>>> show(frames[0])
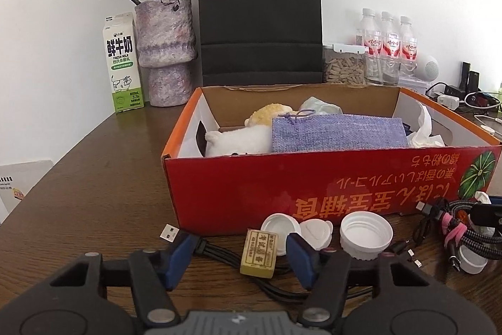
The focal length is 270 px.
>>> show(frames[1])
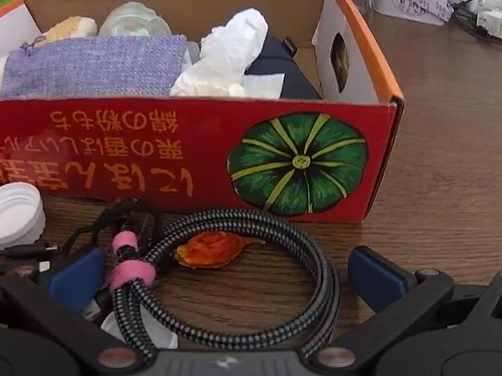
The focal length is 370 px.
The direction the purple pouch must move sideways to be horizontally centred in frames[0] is left.
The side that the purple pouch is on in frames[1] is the left.
